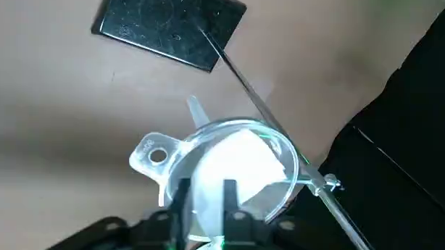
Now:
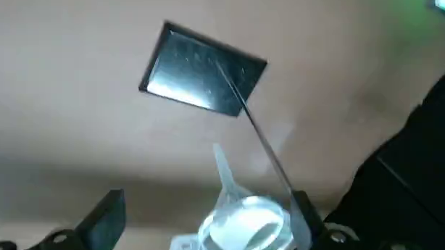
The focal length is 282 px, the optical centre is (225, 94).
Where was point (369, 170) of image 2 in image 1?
[346, 138]
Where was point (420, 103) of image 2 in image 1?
[399, 67]
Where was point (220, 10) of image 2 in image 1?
out of view
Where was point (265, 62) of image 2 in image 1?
[244, 6]
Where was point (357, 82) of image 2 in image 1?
[340, 38]
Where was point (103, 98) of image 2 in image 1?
[44, 41]
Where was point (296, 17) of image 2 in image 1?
out of view
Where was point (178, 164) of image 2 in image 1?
[142, 128]
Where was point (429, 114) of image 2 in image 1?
[408, 77]
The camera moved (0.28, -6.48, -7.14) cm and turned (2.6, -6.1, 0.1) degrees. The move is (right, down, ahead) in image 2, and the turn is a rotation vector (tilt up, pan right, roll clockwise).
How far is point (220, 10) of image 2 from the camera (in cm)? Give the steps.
In image 1: out of view, so can't triangulate
Estimated depth ≈ 47.2 cm
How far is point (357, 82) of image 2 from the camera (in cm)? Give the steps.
In image 1: (340, 38)
Lens distortion: small
With the camera's turn undone = (340, 38) rotated by (-2.6, 6.1, -0.1) degrees = (376, 48)
Shift in y = 48 - 82 = -34 px
Pixels from centre = 48 - 94 = -46 px
Depth = (focal length · move down - pixels from centre · move ahead) / shift = (282 · (-6.48) - (-46) · (-7.14)) / (-34) = (-1827.36 - 328.44) / (-34) = -2155.8 / (-34) = 63.4 cm
